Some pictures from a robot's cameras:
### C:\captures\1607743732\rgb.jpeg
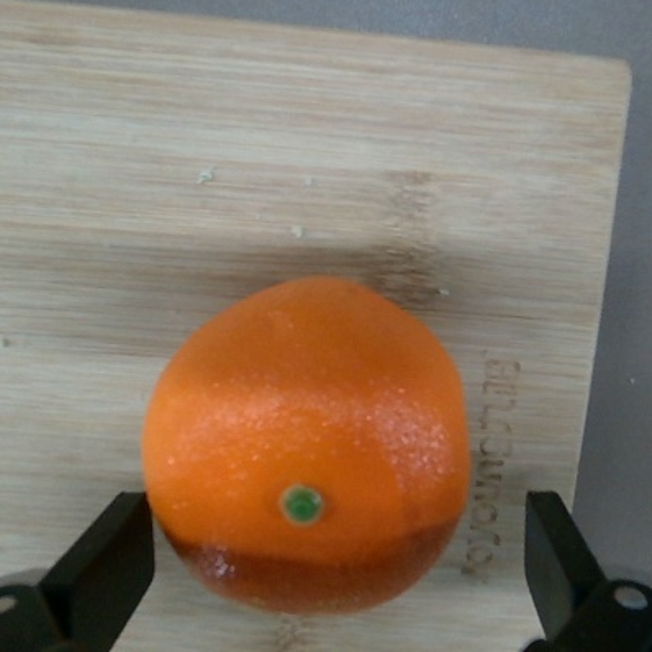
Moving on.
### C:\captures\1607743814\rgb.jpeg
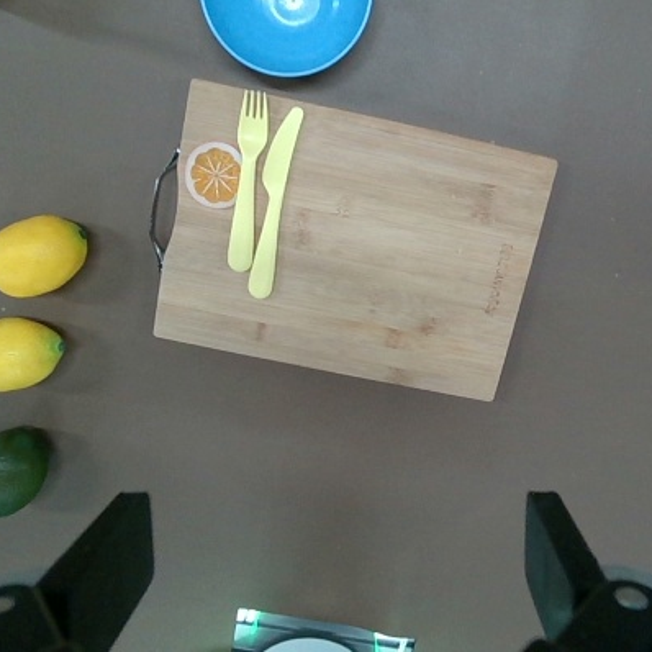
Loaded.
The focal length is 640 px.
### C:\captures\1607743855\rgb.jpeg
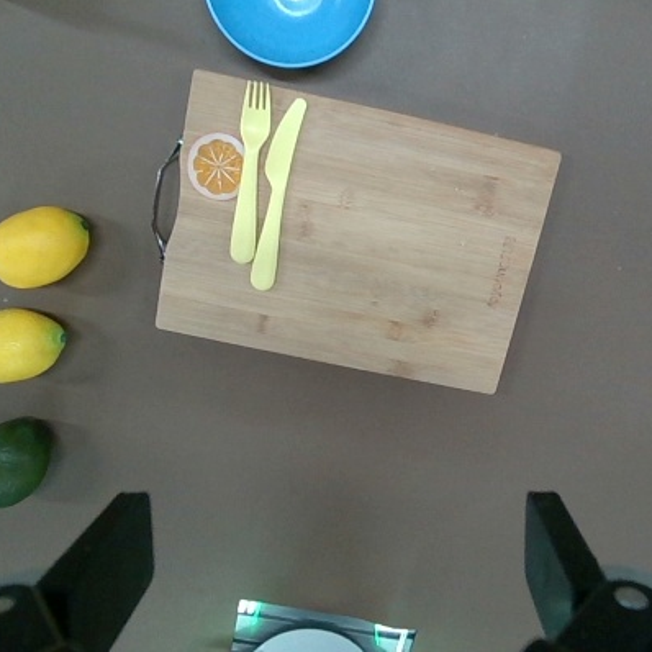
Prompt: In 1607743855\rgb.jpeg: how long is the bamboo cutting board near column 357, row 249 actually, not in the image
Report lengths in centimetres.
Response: 34.7 centimetres

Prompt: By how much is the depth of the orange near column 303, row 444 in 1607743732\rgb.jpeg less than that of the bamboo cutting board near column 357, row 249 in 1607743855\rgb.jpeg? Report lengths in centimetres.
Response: 45.8 centimetres

